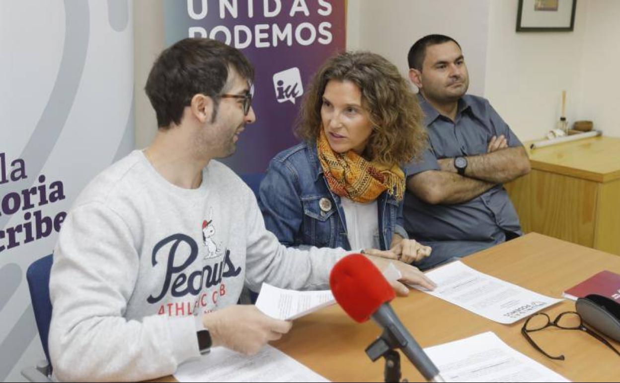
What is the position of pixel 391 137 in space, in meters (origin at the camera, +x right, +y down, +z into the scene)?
(0.26, -0.17, 1.92)

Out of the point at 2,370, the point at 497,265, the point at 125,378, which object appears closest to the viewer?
the point at 125,378

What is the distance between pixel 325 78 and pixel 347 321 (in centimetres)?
90

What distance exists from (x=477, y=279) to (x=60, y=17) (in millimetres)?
1534

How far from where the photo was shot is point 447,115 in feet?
8.54

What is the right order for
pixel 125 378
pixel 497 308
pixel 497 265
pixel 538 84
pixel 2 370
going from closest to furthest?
pixel 125 378, pixel 497 308, pixel 497 265, pixel 2 370, pixel 538 84

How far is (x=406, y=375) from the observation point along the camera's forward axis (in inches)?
43.0

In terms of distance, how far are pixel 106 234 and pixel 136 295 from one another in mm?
177

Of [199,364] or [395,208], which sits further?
[395,208]

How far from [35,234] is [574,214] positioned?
2.24m

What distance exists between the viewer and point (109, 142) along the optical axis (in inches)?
84.9

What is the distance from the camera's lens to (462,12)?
2.77m

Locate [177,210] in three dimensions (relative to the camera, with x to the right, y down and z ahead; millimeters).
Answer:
(-279, 39, 1253)

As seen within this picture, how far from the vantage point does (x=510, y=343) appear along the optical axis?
48.9 inches

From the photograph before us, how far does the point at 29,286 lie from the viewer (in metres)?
1.28

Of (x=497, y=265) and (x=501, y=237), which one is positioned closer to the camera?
(x=497, y=265)

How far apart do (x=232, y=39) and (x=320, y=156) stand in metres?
0.85

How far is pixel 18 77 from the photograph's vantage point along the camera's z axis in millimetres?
1867

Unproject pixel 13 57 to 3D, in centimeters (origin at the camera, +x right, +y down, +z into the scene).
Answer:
(-91, -41, 184)

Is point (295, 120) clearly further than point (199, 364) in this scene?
Yes

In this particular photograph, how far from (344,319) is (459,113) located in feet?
5.06

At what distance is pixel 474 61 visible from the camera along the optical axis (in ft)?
9.12

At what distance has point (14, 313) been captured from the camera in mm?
1977
